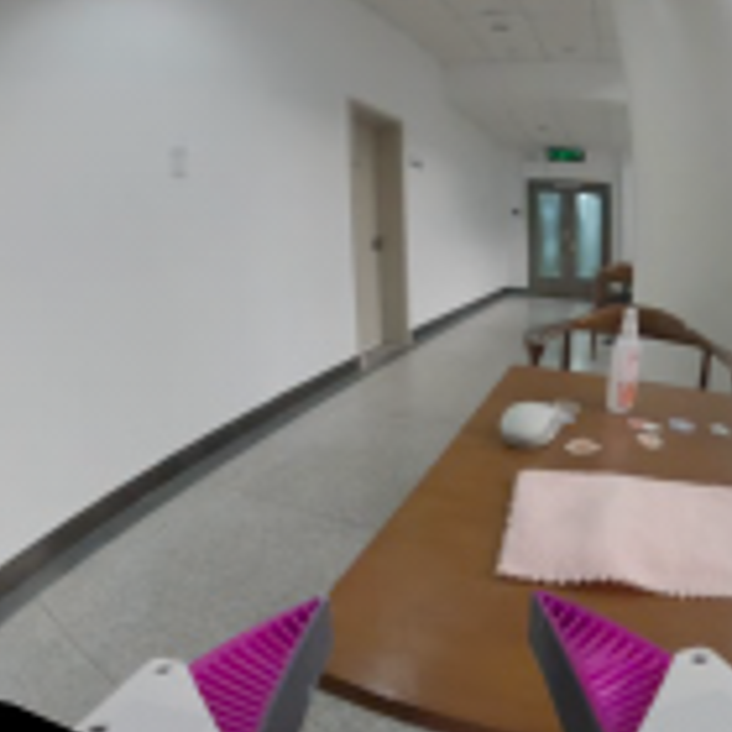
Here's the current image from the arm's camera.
Where along the depth axis is the grey corridor floor at (201, 494), counting from the camera in feet?
6.2 feet
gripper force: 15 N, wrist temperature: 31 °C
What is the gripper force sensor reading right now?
The gripper force reads 15 N.
The chair at (666, 326) is how far from the camera in feet?
3.6 feet
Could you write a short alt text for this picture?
A gripper with magenta fingers faces a wooden table holding a cloth, a spray bottle and small items, beside a long white corridor.
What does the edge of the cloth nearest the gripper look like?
Zigzag, like small teeth
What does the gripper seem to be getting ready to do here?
It may be about to handle the cloth or tidy the items on the table, though it isn't holding anything yet.
